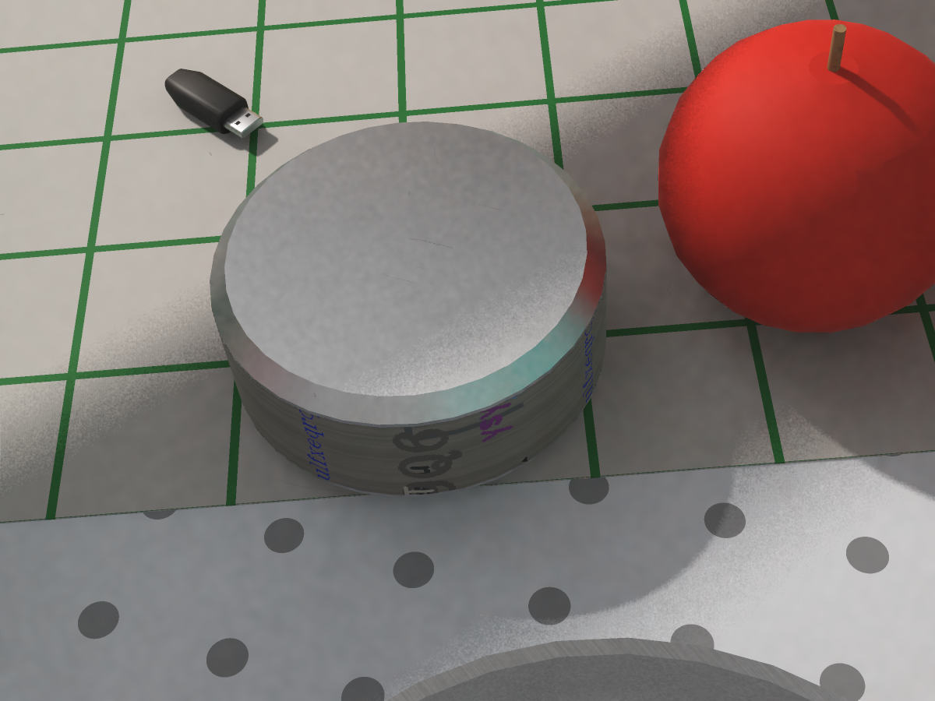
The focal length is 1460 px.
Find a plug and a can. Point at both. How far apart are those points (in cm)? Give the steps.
Plug: pixel (212, 103), depth ≈ 38.2 cm
Can: pixel (413, 307), depth ≈ 29.9 cm
Gap in the image plane ≈ 7.9 cm
Depth gap = 38.2 − 29.9 = 8.3 cm
Total distance = √(gap in the image plane² + depth gap²) = √(7.9² + 8.3²) = 11.5 cm
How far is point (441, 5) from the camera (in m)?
0.41
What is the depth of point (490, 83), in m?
0.39
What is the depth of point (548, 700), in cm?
25.2
